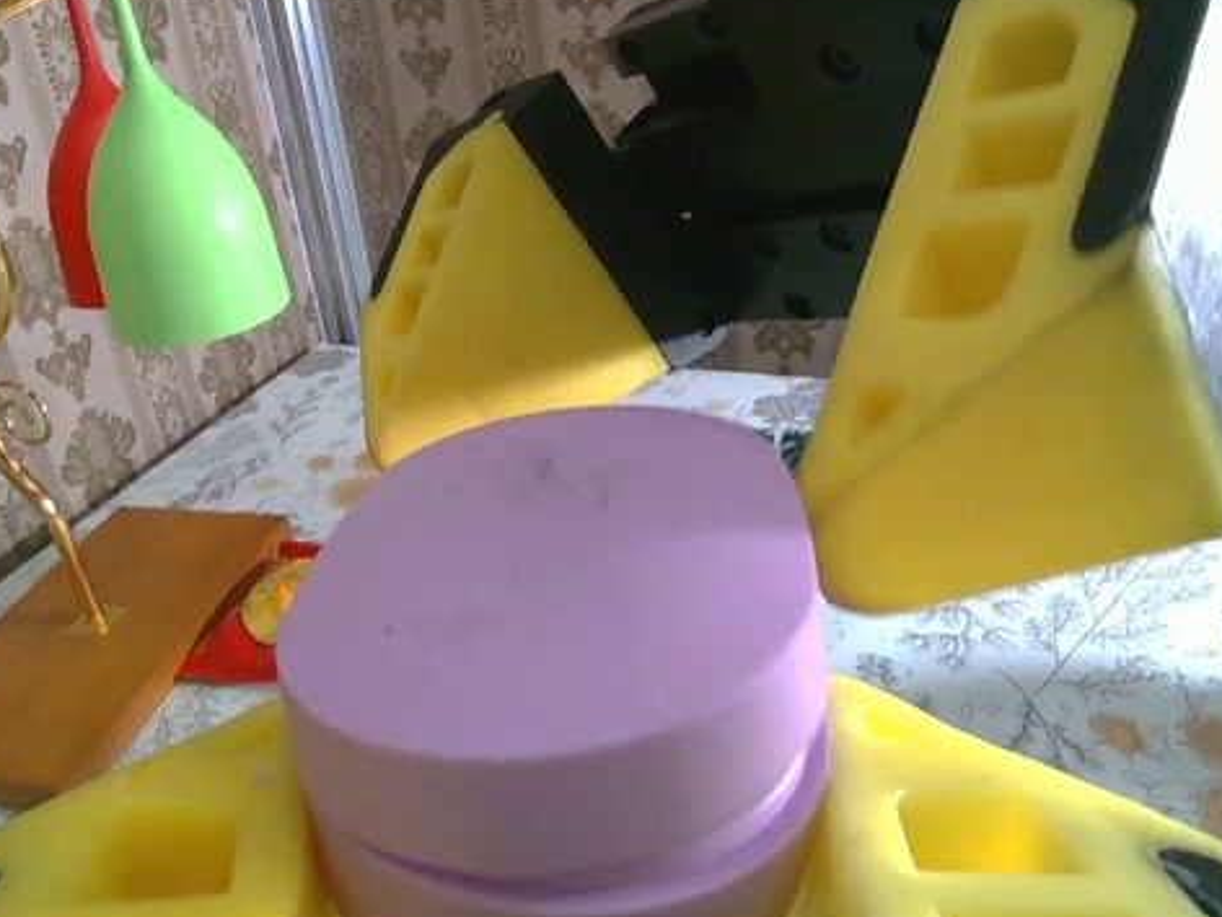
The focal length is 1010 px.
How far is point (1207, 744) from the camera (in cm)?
40.8
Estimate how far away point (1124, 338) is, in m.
0.081
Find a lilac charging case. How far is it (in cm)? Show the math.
Pixel: (555, 646)
Edges: (286, 701), (827, 701)
Span in pixels = 827 − 286 = 541 px
Physical span ≈ 3.6 cm
Distance = focal length × physical span / span in pixels = 1010 × 3.6 / 541 = 6.7 cm
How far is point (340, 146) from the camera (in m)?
0.871
